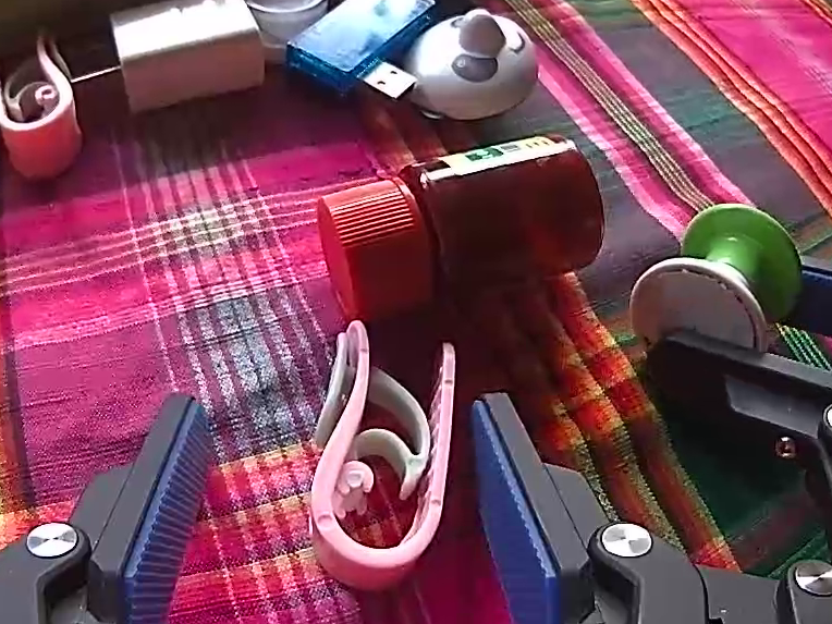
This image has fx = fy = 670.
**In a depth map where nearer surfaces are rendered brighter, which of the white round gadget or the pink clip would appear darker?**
the white round gadget

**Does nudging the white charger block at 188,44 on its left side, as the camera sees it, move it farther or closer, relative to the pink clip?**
closer

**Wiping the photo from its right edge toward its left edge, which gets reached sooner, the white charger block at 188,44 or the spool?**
the spool

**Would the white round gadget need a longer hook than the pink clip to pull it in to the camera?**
yes

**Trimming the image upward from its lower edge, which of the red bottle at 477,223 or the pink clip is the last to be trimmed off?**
the red bottle

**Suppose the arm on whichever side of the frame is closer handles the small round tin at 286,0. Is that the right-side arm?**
no

